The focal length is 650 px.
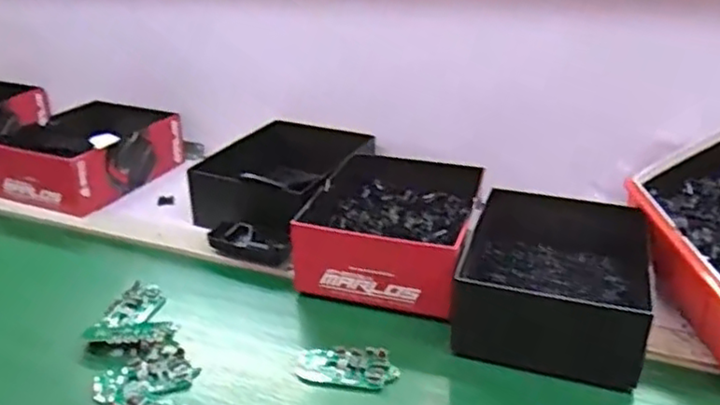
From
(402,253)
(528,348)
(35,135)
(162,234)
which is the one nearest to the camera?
(528,348)

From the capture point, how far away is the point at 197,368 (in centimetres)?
64.8

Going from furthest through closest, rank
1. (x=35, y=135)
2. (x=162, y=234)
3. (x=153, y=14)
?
(x=153, y=14) > (x=35, y=135) > (x=162, y=234)

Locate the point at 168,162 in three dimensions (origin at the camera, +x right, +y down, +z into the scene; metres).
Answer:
(-0.323, -0.067, 1.092)

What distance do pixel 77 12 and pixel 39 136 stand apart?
33.3 centimetres

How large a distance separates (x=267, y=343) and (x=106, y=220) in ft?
1.314

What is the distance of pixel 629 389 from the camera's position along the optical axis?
0.608 meters

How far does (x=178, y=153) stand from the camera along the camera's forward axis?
1.103 m

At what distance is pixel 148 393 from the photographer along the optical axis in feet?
2.010

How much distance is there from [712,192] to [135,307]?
669 mm

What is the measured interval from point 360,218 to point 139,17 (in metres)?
0.783

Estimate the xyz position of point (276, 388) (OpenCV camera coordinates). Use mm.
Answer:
(-80, 179, 622)

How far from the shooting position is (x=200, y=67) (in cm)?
139.7

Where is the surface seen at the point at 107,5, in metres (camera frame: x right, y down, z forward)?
(-0.510, -0.399, 1.309)

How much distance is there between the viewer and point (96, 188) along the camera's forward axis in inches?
37.08

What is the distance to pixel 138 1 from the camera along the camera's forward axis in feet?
4.341

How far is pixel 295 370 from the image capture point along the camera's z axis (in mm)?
641

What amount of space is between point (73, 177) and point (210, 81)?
54.9cm

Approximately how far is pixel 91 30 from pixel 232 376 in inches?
37.81

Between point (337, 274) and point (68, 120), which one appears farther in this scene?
point (68, 120)

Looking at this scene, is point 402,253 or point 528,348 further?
point 402,253

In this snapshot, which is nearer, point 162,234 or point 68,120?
point 162,234

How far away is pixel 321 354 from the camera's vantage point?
0.663 meters
